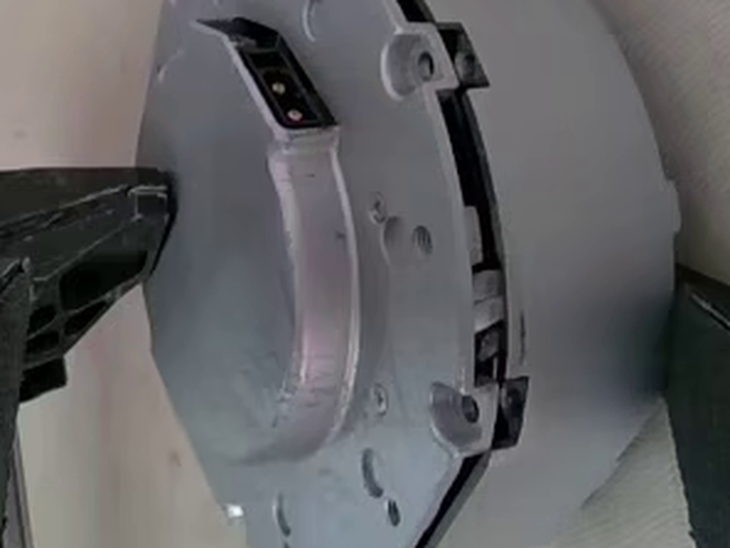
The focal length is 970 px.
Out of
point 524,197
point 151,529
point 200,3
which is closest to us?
point 524,197

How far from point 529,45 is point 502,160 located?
0.013 metres

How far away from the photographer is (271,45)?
0.351 feet

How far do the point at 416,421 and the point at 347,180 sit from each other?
0.082 feet

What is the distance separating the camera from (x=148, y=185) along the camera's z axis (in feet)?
0.452

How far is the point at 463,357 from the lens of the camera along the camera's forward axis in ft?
0.292

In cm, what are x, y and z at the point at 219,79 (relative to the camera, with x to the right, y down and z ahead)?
(-1.7, -2.2, 10.9)

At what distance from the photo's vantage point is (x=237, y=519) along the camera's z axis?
131 millimetres

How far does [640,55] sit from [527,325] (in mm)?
39

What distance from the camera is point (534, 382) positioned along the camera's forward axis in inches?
3.62

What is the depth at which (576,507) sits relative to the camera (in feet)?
0.375

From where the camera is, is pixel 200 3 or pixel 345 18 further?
pixel 200 3

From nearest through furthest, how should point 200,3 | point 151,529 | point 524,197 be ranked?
point 524,197 → point 200,3 → point 151,529

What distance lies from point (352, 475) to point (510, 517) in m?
0.017

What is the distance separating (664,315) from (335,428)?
0.036m

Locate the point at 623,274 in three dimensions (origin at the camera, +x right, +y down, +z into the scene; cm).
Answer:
(2.3, 0.0, 9.4)

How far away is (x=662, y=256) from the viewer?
96mm

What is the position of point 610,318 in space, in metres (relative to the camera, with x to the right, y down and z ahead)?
(0.022, 0.004, 0.094)

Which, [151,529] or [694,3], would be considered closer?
[694,3]

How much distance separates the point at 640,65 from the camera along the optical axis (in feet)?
0.360

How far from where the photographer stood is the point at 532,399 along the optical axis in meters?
0.093

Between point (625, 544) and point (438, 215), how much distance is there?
56 millimetres

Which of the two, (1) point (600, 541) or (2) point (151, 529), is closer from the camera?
(1) point (600, 541)
